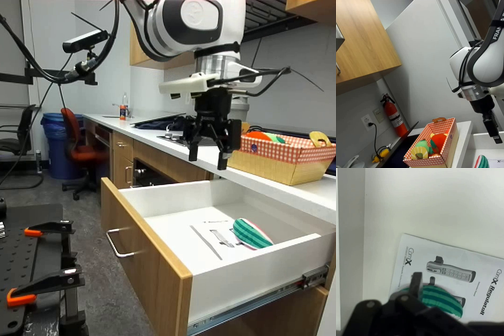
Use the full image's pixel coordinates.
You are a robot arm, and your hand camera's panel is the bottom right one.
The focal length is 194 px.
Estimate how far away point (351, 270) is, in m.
0.335
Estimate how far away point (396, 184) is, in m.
0.336
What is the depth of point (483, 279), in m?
0.381
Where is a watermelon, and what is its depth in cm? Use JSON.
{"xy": [441, 298], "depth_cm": 35.8}
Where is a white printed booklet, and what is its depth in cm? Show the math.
Pixel: (488, 264)
Endpoints: (394, 267), (499, 294)
Span in pixels = sqrt((499 - 394)^2 + (294 - 267)^2) = 108 px
True span: about 21.6 cm
Distance from the camera = focal length * true span / span in pixels = 194 * 21.6 / 108 = 38.8 cm
